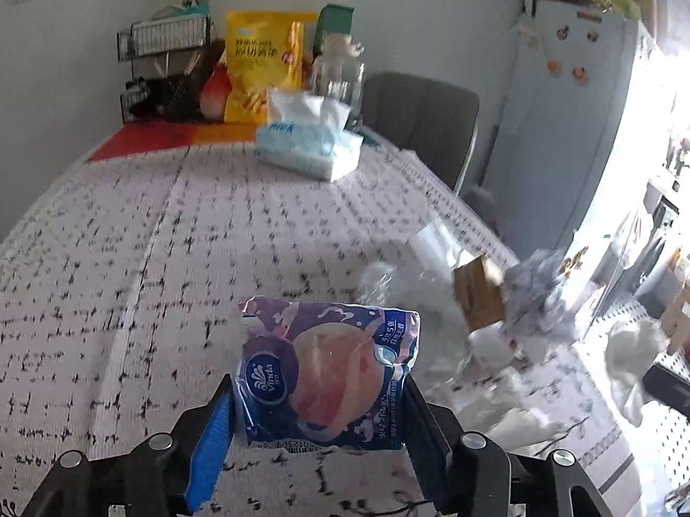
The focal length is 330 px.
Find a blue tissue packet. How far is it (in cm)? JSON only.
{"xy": [329, 377], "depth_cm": 10.4}
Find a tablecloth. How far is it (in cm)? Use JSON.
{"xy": [105, 287], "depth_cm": 24.5}
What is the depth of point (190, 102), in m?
0.680
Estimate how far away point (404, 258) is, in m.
0.313
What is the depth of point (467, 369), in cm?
22.0
